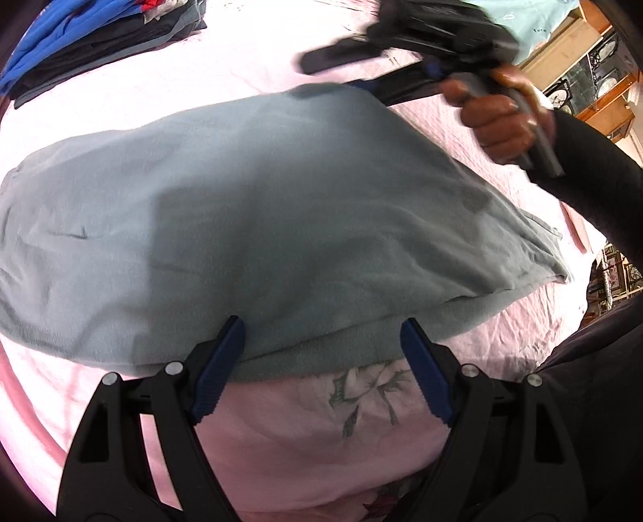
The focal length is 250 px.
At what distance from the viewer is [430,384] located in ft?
0.245

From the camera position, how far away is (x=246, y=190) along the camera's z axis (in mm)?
134

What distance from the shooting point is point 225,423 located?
96 mm

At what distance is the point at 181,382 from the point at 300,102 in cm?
19.6

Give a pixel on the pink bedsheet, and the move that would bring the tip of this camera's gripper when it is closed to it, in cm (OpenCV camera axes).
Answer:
(281,52), offset (-4.1, -24.7, 6.1)

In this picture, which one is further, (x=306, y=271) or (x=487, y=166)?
(x=487, y=166)

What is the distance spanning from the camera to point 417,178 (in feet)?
0.603

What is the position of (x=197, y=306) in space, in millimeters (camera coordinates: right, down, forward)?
(-61, 25, 108)

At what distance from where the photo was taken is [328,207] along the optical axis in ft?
0.485

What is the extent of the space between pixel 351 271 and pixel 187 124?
146 mm

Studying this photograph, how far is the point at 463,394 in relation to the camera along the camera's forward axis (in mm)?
60

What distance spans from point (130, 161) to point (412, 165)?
21.0cm

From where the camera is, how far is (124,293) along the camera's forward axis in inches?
3.76

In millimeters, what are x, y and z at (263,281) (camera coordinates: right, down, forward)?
(-30, 13, 124)

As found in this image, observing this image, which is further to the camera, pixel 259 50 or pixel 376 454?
pixel 259 50

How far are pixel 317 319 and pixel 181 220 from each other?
9.0 centimetres

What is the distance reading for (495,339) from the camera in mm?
171

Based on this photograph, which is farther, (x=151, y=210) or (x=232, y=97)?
(x=232, y=97)
